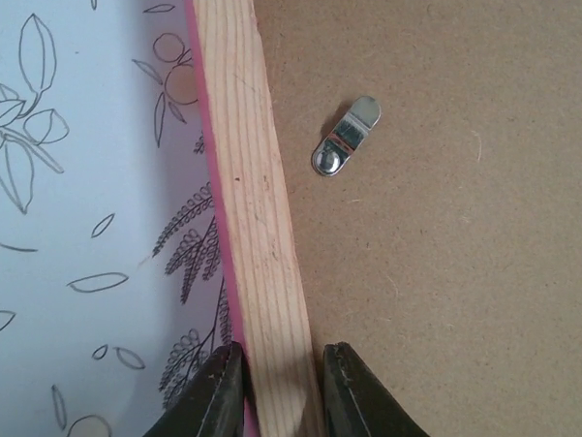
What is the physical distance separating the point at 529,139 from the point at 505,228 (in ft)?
0.09

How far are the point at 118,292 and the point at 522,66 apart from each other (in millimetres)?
132

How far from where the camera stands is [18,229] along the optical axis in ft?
0.31

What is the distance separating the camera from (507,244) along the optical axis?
120 mm

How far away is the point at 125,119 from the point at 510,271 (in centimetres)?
11.2

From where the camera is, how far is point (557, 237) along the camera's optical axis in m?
0.12

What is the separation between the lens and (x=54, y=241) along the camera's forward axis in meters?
0.10

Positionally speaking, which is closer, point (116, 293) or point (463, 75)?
point (116, 293)

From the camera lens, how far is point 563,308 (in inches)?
4.79

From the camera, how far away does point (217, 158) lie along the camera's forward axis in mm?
90

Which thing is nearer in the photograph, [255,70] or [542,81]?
[255,70]

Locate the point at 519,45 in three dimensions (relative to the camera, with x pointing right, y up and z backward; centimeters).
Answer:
(6.9, 5.3, -12.9)

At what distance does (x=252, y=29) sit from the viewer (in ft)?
0.32

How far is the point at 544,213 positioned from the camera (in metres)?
0.12

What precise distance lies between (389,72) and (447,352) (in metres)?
0.08

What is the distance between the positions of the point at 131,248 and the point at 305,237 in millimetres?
43

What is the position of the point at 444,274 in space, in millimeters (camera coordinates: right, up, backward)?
(41, -15, -114)

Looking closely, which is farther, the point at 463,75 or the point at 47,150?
the point at 463,75

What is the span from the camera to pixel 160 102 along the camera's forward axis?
107mm

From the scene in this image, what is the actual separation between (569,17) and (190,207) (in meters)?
0.13

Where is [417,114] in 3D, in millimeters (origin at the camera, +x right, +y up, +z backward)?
(35, 29, -118)
